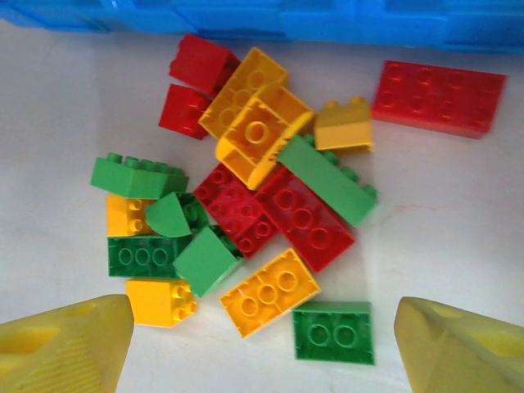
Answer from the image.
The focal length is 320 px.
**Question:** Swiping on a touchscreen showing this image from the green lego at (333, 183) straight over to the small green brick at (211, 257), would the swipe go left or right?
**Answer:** left

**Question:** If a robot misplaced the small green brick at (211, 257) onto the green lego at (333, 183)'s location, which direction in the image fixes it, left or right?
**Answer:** left

